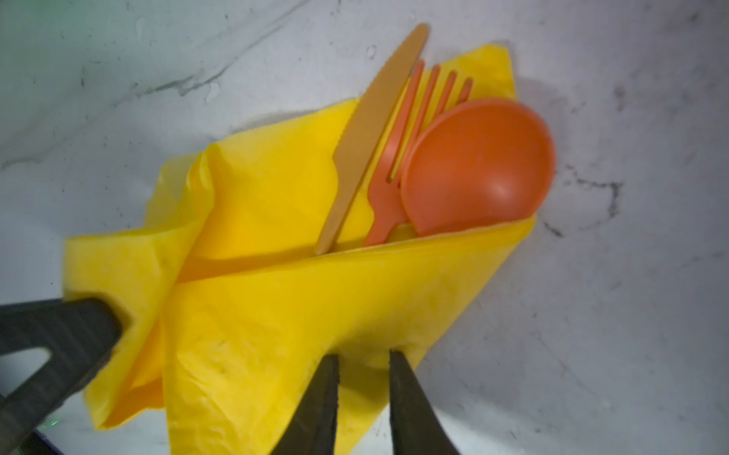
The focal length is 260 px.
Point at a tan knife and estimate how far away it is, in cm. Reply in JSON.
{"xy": [375, 118], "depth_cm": 9.3}
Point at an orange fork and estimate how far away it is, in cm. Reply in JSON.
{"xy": [387, 202], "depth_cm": 9.3}
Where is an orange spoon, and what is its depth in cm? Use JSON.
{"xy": [477, 165], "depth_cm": 8.0}
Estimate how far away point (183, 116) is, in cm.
12.5
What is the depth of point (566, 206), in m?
0.082
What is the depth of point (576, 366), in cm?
8.5
